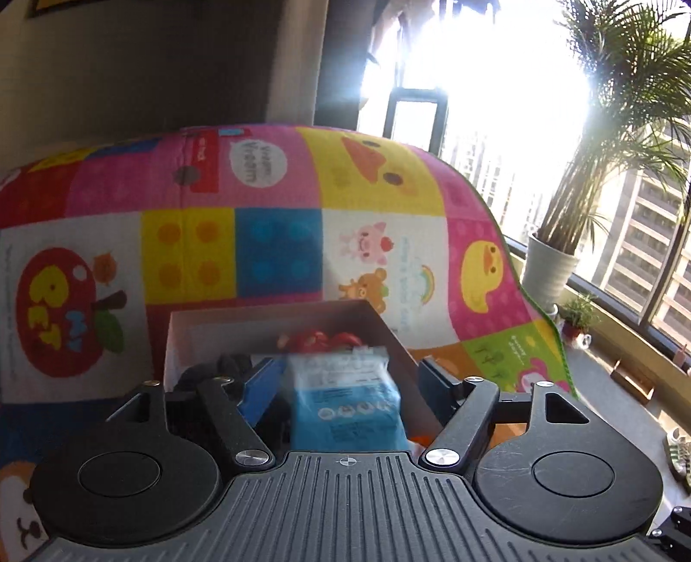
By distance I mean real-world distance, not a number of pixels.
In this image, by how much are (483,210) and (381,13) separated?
76.03 inches

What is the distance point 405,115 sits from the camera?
272.3cm

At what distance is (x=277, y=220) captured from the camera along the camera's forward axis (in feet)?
1.118

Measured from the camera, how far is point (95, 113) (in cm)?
67.0

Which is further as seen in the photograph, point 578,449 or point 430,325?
point 430,325

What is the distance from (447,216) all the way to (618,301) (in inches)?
66.77

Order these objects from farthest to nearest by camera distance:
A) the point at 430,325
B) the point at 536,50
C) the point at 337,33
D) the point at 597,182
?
the point at 536,50 → the point at 597,182 → the point at 337,33 → the point at 430,325

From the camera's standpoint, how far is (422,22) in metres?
1.614

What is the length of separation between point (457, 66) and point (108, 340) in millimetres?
2835

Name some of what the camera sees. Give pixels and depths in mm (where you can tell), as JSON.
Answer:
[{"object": "potted palm", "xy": [605, 151], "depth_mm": 1073}, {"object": "blue packet", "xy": [346, 407]}]

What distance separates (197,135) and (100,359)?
29.4cm

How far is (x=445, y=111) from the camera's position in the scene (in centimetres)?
225.0

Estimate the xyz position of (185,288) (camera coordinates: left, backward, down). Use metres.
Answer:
(0.161, -0.296, 0.003)

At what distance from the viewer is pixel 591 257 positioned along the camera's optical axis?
1448mm

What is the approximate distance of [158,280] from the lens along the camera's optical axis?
28.3cm

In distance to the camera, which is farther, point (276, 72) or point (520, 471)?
point (276, 72)

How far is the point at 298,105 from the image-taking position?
1.754 feet

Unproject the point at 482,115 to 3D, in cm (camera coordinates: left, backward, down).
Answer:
(-102.5, -202.8, -127.5)
